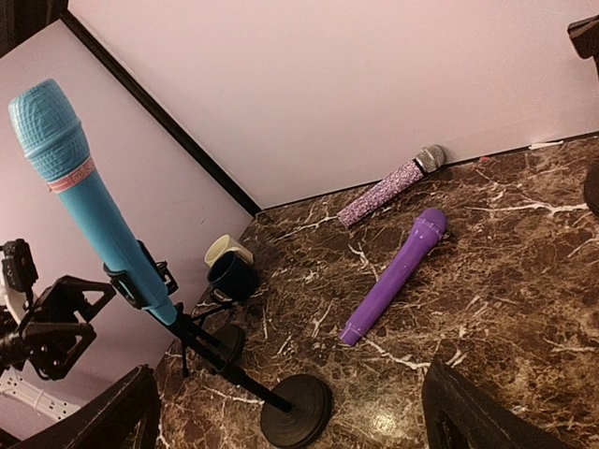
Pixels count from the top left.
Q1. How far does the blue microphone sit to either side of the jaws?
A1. 0.149 meters left

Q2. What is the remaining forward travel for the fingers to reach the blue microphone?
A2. 0.098 meters

